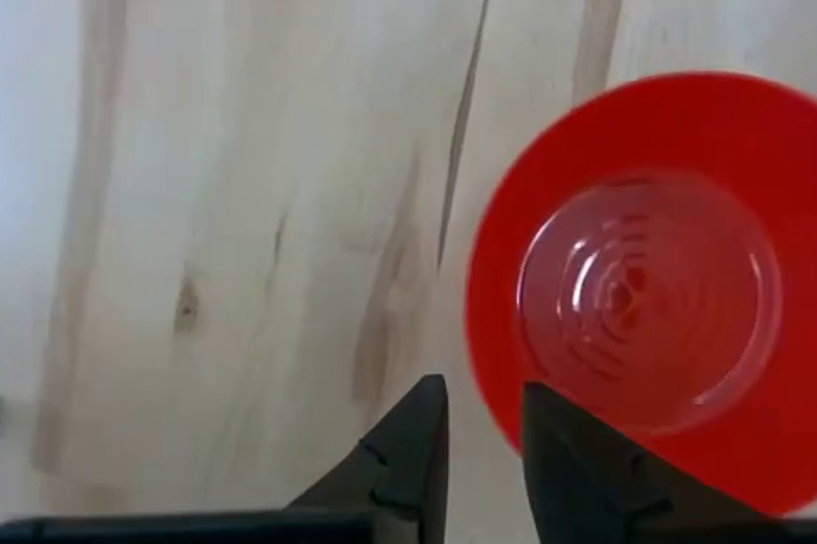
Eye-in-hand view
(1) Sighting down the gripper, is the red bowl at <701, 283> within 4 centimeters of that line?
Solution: no
